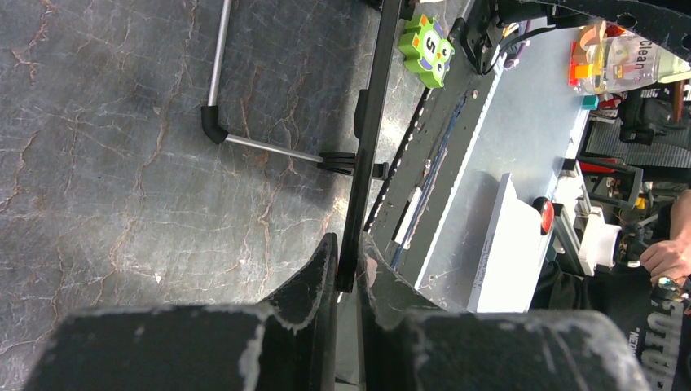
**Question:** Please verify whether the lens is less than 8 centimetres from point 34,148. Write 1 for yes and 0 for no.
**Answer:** 0

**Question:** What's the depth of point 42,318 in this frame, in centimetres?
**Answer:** 18.8 centimetres

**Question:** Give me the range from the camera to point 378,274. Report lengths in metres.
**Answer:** 0.097 metres

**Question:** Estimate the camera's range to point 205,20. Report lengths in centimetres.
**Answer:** 22.4 centimetres

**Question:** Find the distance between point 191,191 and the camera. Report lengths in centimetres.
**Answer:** 23.2 centimetres

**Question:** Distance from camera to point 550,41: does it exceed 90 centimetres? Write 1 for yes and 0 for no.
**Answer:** 0

